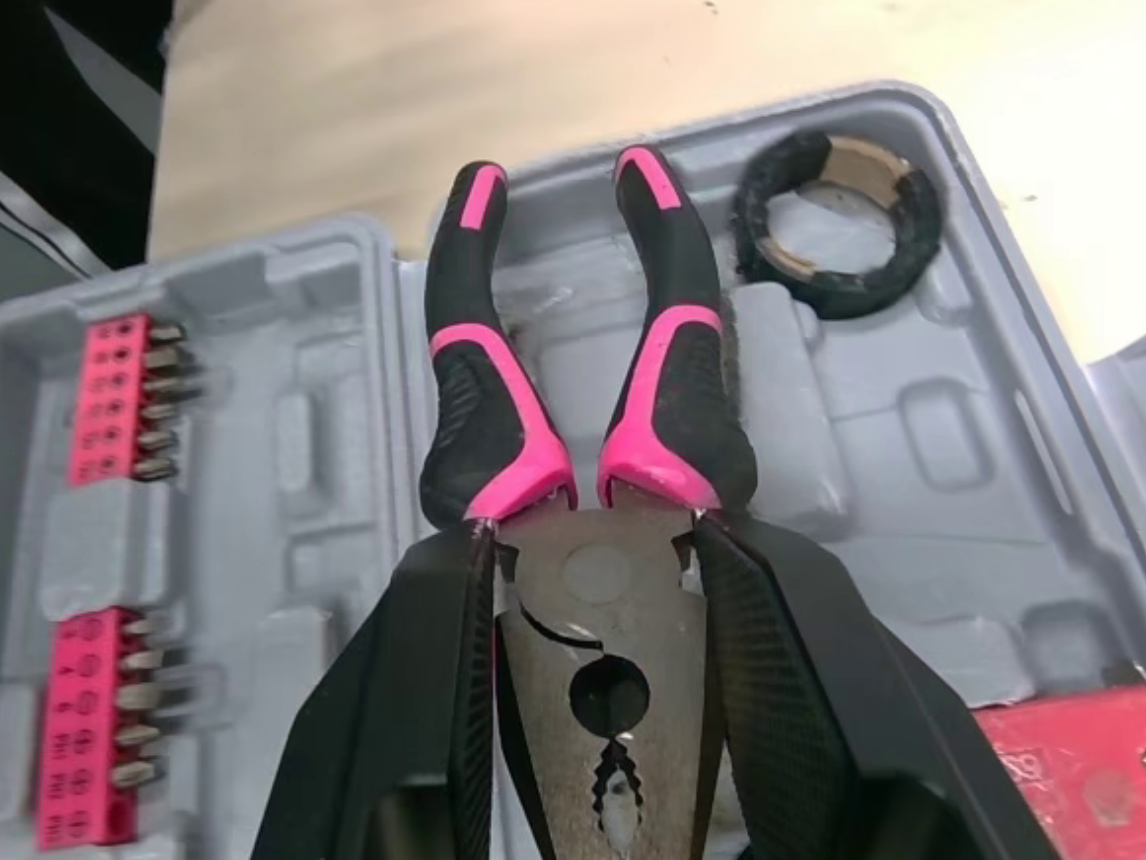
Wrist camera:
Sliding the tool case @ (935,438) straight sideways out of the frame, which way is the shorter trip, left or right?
right
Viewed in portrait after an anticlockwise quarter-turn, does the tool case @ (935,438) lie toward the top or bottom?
top
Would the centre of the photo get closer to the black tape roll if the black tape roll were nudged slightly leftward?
yes
